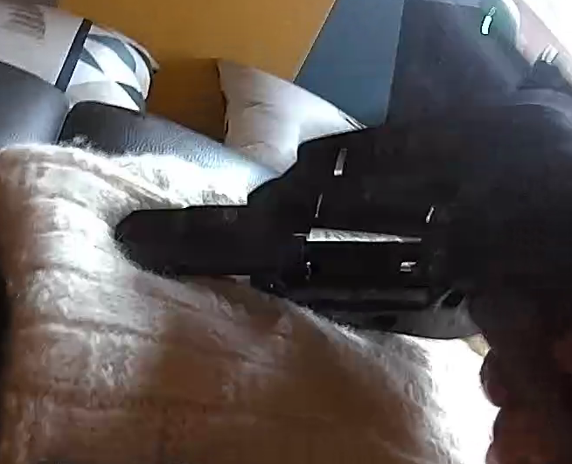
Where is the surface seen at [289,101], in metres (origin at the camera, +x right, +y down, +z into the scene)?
(0.013, -0.185, 0.760)

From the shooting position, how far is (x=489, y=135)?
0.408 feet

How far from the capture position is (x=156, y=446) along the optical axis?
123 mm

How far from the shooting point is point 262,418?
0.143m

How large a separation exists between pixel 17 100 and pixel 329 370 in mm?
217

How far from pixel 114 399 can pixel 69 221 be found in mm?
66

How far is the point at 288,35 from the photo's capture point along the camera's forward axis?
31.97 inches

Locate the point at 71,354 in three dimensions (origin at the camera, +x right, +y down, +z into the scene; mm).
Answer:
(-54, 31, 126)

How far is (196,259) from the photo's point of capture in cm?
15.3

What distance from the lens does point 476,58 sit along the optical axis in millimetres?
171

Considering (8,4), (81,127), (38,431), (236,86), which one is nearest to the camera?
(38,431)

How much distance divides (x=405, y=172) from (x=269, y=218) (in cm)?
4.0

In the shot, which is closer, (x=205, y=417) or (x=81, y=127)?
(x=205, y=417)

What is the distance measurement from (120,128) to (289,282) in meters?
0.178

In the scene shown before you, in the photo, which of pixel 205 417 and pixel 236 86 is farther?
pixel 236 86

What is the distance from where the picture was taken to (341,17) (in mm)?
827

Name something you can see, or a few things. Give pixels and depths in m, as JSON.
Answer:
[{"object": "sweater", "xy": [176, 374], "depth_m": 0.138}]

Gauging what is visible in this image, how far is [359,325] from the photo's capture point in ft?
0.611
